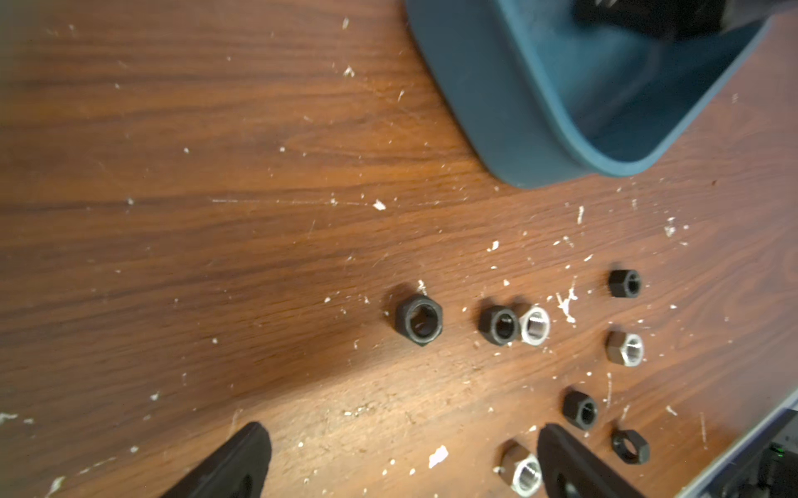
Query: how far left-right is the silver nut @ 624,345 relative to the hand
Tell me briefly.
Result: Approximately 169 mm to the right.
Query: how far left-right is the black nut @ 636,457 relative to the hand
Tell me briefly.
Result: Approximately 175 mm to the right.
Query: Figure out if the end effector must move up or down in its own image frame to point at the black nut @ 636,457. Tell me briefly.
Result: Down, toward the black nut @ 636,457.
